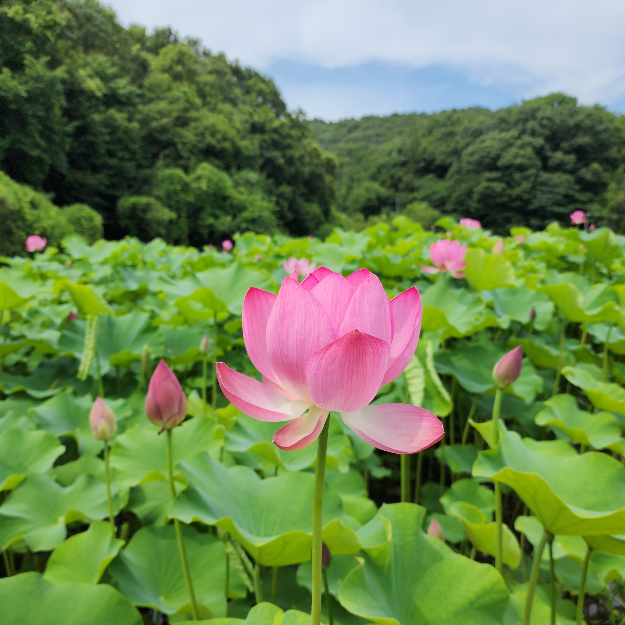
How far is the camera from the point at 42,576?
48cm

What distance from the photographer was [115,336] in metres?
1.29

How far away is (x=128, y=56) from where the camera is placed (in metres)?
12.3

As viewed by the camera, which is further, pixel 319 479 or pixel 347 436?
pixel 347 436

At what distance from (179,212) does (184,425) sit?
12028 millimetres

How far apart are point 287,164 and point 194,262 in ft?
56.1

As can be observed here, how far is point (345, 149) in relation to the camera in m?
39.5

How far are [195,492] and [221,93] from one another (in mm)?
19130

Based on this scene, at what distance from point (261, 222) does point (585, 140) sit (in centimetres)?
1749

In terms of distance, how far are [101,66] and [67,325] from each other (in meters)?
11.3

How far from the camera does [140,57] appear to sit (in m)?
13.5

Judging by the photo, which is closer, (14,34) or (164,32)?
(14,34)

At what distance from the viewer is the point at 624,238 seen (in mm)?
2492

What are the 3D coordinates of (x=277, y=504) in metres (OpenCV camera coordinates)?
(-0.05, 0.28, 0.60)

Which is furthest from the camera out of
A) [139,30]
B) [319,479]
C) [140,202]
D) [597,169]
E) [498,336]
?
[597,169]

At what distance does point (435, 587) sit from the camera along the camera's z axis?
479mm

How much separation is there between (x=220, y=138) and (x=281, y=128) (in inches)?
182

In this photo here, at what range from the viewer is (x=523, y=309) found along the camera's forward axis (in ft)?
4.58

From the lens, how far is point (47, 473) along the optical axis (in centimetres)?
86

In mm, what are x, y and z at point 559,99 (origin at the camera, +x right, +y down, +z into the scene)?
(14484, -12512, 24453)

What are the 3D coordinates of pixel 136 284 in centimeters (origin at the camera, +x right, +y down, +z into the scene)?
(-79, -12, 187)

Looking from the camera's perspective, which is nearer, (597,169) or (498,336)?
(498,336)

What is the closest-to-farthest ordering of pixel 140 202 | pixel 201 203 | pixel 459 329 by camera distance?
pixel 459 329
pixel 140 202
pixel 201 203
